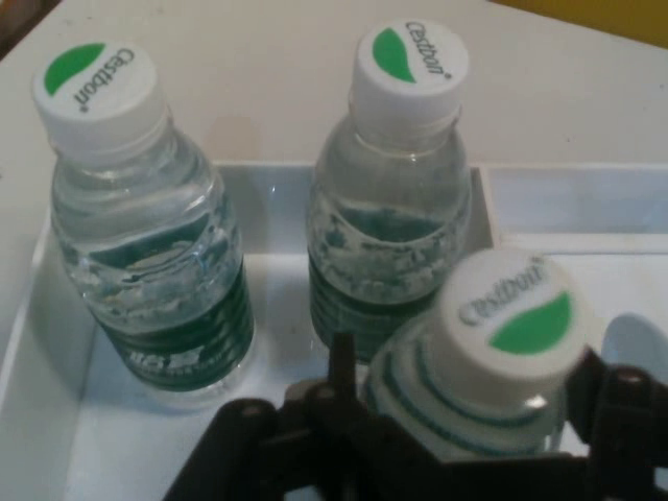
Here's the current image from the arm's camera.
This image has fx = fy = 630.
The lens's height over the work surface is 30.2 cm.
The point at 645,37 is 0.0 cm above the work surface.
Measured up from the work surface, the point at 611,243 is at 7.7 cm.
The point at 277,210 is 4.2 cm above the work surface.
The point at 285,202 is 4.9 cm above the work surface.
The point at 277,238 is 1.7 cm above the work surface.
